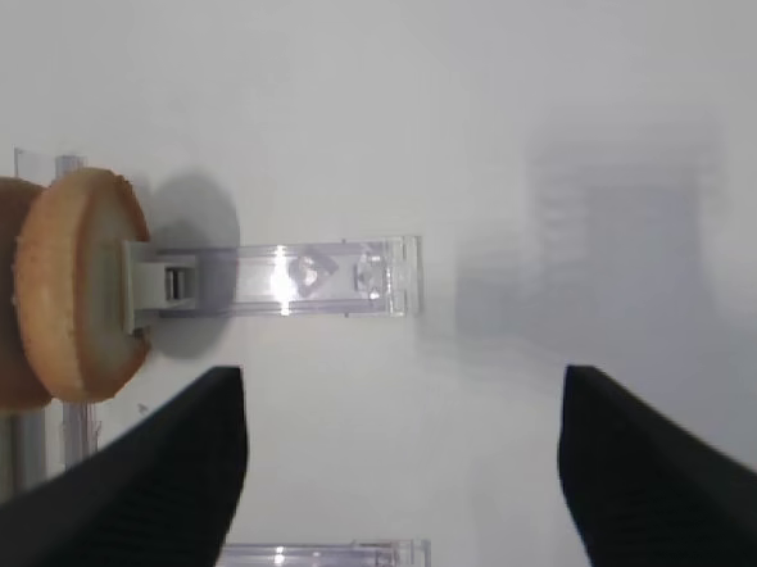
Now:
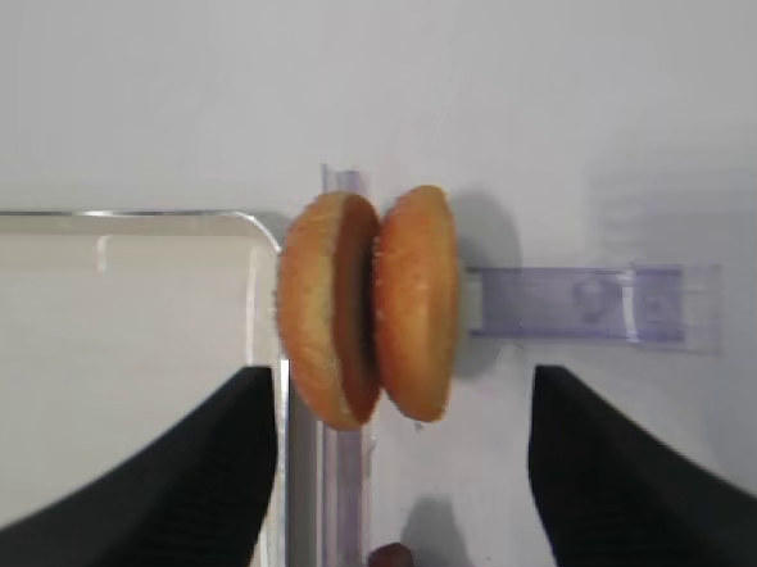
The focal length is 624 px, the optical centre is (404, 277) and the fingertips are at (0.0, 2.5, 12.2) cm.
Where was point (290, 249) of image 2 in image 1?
out of view
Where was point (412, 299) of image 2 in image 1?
[31, 281]
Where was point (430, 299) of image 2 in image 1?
[50, 280]
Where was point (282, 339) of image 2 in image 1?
out of view
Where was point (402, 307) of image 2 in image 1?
[22, 289]
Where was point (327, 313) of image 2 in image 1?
out of view
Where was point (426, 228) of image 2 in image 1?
[54, 211]
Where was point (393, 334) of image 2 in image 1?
[19, 317]
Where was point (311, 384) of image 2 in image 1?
out of view
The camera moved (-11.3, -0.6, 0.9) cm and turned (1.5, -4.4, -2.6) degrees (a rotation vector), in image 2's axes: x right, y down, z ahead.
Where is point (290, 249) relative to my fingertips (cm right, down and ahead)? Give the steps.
Same point in image 1: out of view, so can't triangulate
Depth by eye ≈ 21.7 cm
Right of the camera = (x - centre x) * depth / focal length = (290 - 404) * 21.7 / 624 = -4.0 cm
Down from the camera = (y - centre y) * depth / focal length = (249 - 277) * 21.7 / 624 = -1.0 cm
Offset = (right, down, depth) - fingertips = (-4.0, -1.0, 21.7) - (0.0, 2.5, 12.2) = (-4.0, -3.5, 9.5) cm
Would the fingertips close on that exact spot? no
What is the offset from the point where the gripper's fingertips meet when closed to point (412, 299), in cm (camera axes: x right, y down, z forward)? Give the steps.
Same point in image 1: (31, 281)
Lens distortion: small
Corrected for the turn = (31, 281) rotated by (-1.5, 4.4, 2.6) degrees = (93, 282)
Parallax in x = 93 - 412 = -319 px
Pixels from centre = 93 - 404 = -311 px
Depth = (focal length * move right - pixels from centre * move ahead) / parallax = (624 * (-11.3) - (-311) * 0.9) / (-319) = (-7051.2 - (-279.9)) / (-319) = -6771.3 / (-319) = 21.2 cm
Right of the camera = (x - centre x) * depth / focal length = (412 - 404) * 21.2 / 624 = 0.3 cm
Down from the camera = (y - centre y) * depth / focal length = (299 - 277) * 21.2 / 624 = 0.7 cm
Offset = (right, down, depth) - fingertips = (0.3, 0.7, 21.2) - (0.0, 2.5, 12.2) = (0.3, -1.8, 9.0) cm
Would the fingertips close on that exact spot? no
